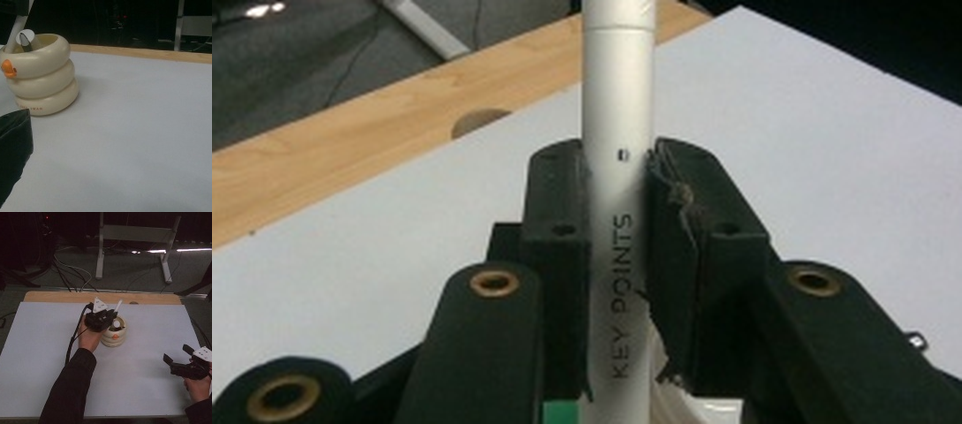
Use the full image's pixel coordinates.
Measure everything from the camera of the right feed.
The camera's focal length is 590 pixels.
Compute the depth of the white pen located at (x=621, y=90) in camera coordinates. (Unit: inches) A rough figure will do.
Around 3 inches.
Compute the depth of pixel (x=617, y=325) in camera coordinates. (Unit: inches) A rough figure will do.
Around 4 inches.
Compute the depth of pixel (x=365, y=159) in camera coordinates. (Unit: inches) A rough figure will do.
Around 14 inches.
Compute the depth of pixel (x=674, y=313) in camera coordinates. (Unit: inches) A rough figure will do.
Around 3 inches.
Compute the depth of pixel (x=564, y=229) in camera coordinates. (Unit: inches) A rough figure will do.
Around 3 inches.
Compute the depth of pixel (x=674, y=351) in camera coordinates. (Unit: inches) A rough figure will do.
Around 3 inches.
